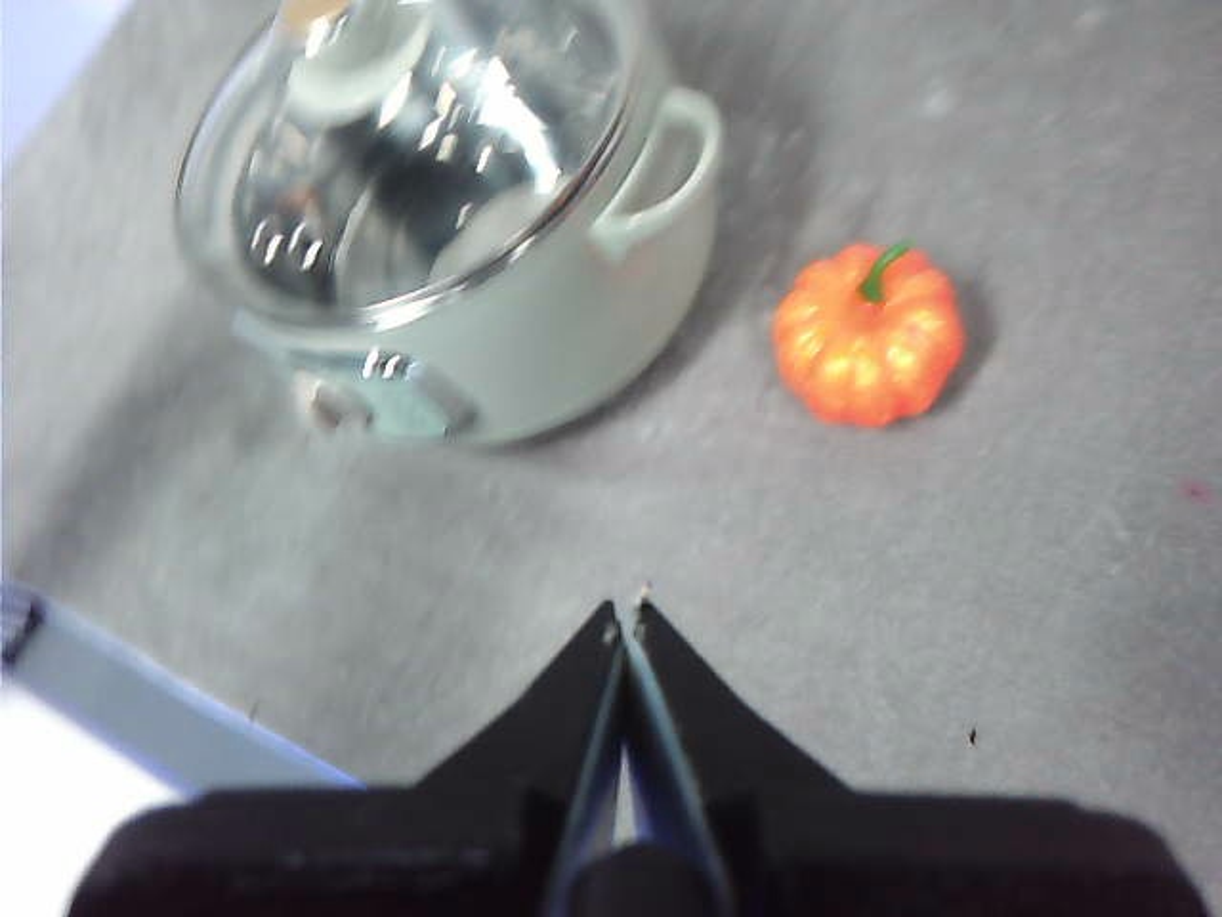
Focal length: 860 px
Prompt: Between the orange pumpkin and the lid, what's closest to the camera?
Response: orange pumpkin

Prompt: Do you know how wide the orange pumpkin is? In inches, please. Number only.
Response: 3.0

